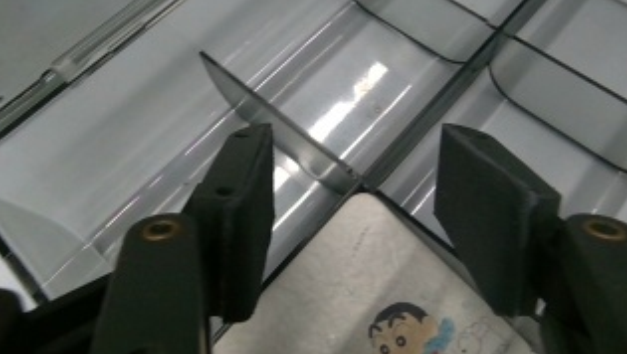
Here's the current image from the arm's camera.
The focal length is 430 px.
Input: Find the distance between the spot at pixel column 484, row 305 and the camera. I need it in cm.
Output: 9.9
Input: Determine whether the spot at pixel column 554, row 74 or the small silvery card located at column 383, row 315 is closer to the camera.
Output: small silvery card located at column 383, row 315
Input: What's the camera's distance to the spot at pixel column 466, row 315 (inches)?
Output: 3.8
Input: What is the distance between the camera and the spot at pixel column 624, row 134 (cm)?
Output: 12.7
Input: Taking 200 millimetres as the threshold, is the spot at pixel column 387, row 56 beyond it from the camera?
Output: no
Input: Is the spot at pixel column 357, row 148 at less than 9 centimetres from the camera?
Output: no
